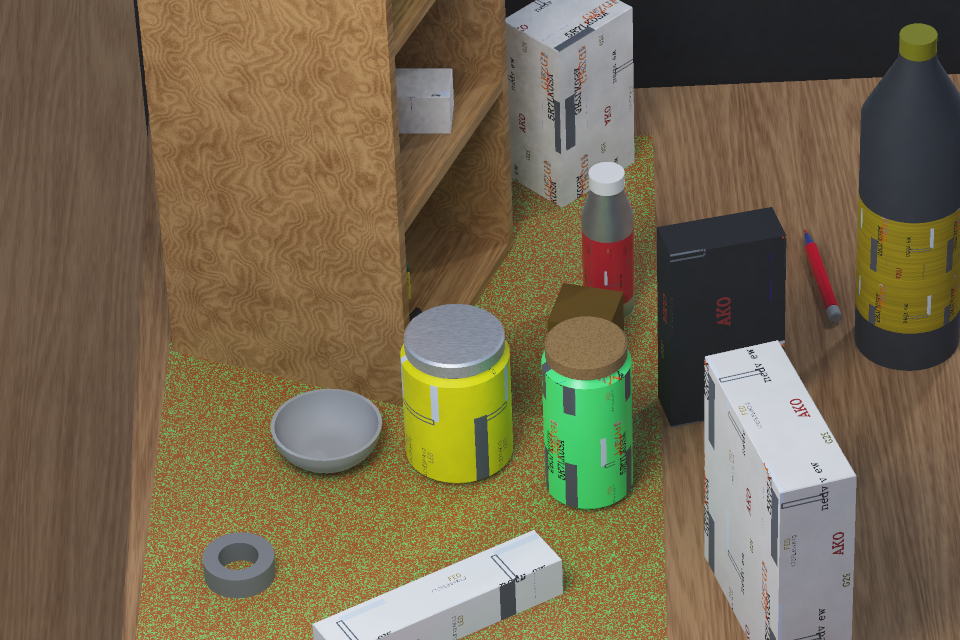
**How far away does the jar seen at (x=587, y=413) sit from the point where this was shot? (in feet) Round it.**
It's 11 feet away.

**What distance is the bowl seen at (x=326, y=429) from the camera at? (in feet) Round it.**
About 11 feet.

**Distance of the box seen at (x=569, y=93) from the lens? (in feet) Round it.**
Roughly 12 feet.

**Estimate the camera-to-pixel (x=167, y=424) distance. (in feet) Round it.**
11 feet.

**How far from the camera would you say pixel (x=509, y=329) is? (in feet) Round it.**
Approximately 12 feet.

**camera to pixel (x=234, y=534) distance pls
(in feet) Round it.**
11 feet from the camera.

